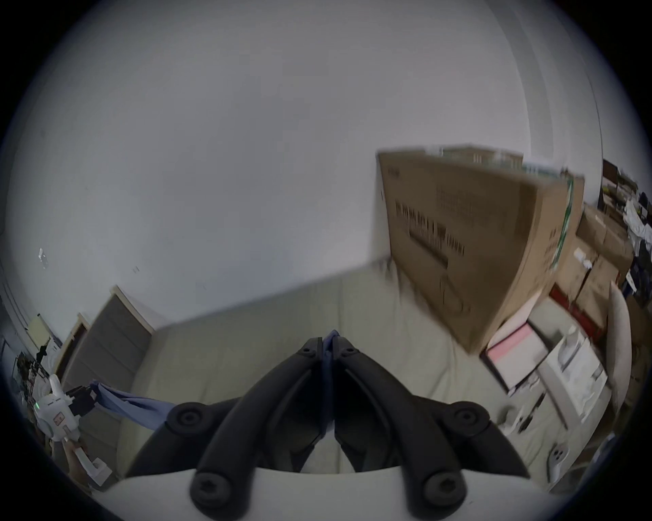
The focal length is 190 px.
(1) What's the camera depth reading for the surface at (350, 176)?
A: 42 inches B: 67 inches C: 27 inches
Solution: C
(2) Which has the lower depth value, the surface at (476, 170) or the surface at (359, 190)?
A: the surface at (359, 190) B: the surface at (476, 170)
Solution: B
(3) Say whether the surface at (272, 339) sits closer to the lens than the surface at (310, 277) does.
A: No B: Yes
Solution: B
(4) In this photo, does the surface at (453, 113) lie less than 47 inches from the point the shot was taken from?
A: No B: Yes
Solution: B
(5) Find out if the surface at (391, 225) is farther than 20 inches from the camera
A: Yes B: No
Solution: A
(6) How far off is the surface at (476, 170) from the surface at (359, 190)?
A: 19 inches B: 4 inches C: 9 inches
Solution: A
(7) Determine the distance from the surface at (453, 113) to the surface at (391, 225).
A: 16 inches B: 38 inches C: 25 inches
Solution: C
